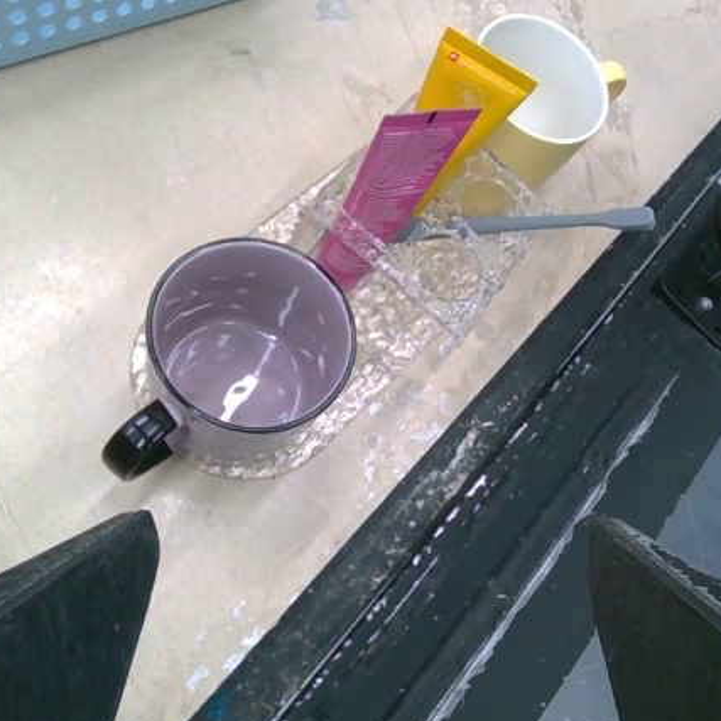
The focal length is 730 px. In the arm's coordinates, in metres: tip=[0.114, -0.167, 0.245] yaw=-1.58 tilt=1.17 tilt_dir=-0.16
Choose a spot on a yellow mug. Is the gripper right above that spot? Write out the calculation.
Yellow mug: at (537, 139)
Where the gripper would land: (231, 595)
Error right in the image ≈ 0.127 m
Error up in the image ≈ 0.227 m
Image right, in the arm's axes = (cos(yaw), sin(yaw)) = (cos(-1.58), sin(-1.58)) = (-0.009, -1.000)
Image up, in the arm's axes = (-sin(yaw), cos(yaw)) = (1.000, -0.009)
Move = error right × image right + error up × image up = 0.127 × (-0.009, -1.000) + 0.227 × (1.000, -0.009) = (0.226, -0.129) m
New position = tip + move = (0.114, -0.167) + (0.226, -0.129) = (0.340, -0.296) m
Length of the move = √(0.226² + (-0.129)²) = 0.260 m
Lined up (within 0.02 m)? 0.260 ≥ 0.02, so no
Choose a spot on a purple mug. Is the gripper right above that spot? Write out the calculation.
Purple mug: at (250, 330)
Where the gripper would land: (231, 595)
Error right in the image ≈ -0.003 m
Error up in the image ≈ 0.135 m
Image right, in the arm's axes = (cos(yaw), sin(yaw)) = (cos(-1.58), sin(-1.58)) = (-0.009, -1.000)
Image up, in the arm's axes = (-sin(yaw), cos(yaw)) = (1.000, -0.009)
Move = error right × image right + error up × image up = -0.003 × (-0.009, -1.000) + 0.135 × (1.000, -0.009) = (0.135, 0.002) m
New position = tip + move = (0.114, -0.167) + (0.135, 0.002) = (0.249, -0.165) m
Length of the move = √(0.135² + 0.002²) = 0.135 m
Lined up (within 0.02 m)? 0.135 ≥ 0.02, so no
